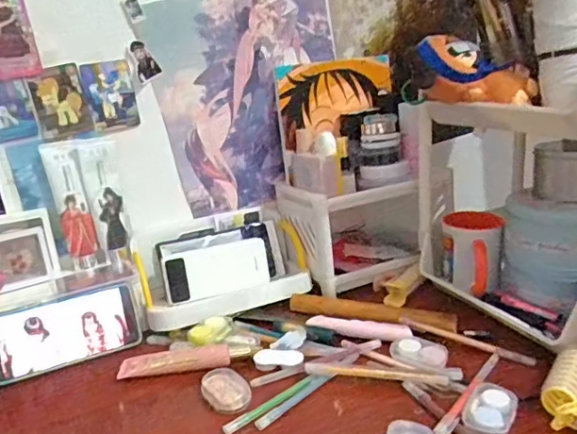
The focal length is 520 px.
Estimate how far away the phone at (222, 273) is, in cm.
73.9
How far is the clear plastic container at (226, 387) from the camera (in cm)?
54.9
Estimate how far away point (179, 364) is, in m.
0.592
